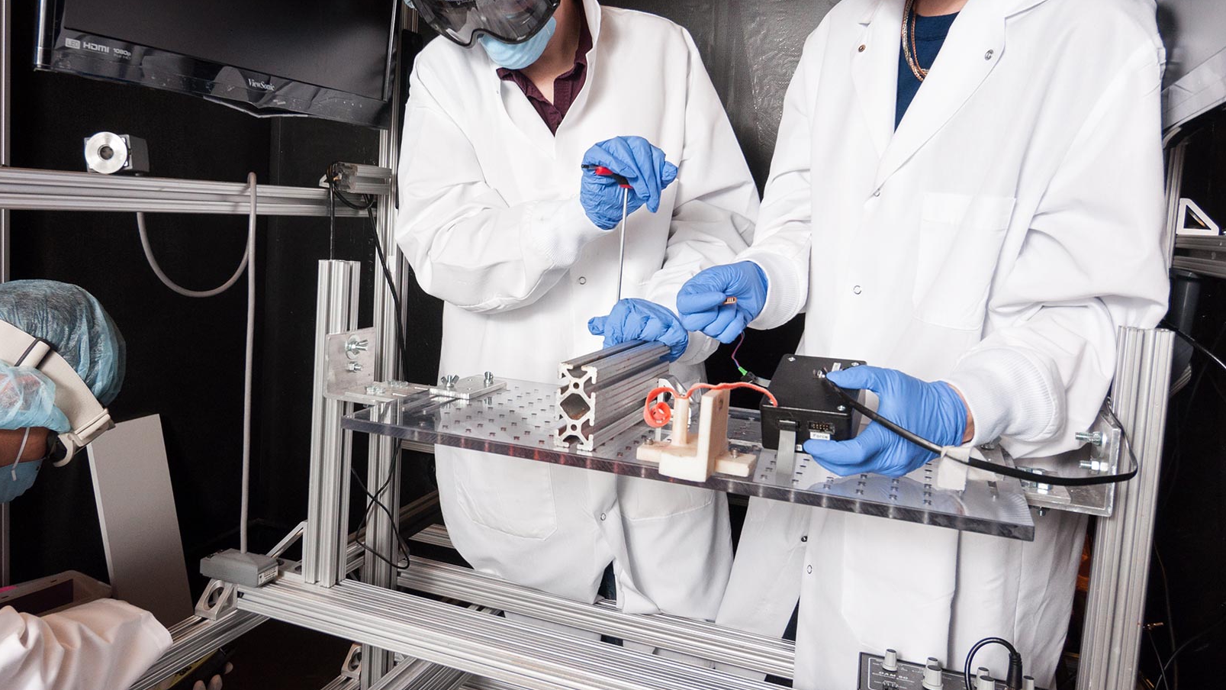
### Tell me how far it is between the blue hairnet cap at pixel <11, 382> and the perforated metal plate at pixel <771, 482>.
922 mm

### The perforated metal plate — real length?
783 mm

